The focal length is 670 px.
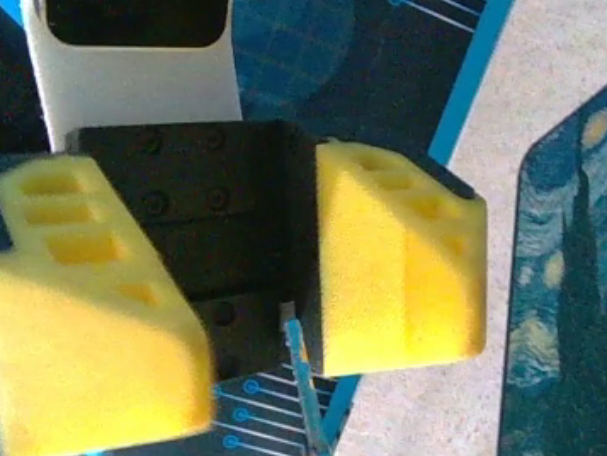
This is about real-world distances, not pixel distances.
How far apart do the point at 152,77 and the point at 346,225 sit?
59 millimetres

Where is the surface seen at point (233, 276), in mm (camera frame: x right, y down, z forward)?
(-18, 13, 176)

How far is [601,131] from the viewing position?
27.6cm

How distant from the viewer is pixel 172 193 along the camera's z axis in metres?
0.16

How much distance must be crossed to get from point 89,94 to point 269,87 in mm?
576

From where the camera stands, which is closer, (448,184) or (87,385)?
(87,385)

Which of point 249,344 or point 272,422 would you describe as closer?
point 249,344

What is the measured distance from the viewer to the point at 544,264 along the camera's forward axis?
0.28m

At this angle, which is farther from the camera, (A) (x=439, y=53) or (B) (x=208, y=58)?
(A) (x=439, y=53)

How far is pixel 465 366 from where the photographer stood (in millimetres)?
492

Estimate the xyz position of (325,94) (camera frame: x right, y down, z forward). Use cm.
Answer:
(2.5, -14.5, 72.9)

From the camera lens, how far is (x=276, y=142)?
173 millimetres

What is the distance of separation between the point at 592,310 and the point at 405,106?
1.737ft

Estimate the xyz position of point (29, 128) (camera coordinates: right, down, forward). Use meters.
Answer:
(-0.086, -0.031, 0.214)

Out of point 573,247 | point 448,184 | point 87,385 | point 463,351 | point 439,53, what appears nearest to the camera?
point 87,385

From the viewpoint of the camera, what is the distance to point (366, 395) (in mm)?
662

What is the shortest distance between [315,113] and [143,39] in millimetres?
582

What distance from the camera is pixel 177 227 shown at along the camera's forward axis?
6.53 inches

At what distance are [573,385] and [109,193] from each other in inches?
7.47

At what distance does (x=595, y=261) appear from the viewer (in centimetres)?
24.9

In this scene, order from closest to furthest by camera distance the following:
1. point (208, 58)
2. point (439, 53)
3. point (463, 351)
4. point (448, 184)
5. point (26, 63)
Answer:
point (463, 351), point (448, 184), point (208, 58), point (26, 63), point (439, 53)

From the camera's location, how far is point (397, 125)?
2.449 feet

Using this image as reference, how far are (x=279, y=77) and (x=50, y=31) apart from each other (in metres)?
0.58
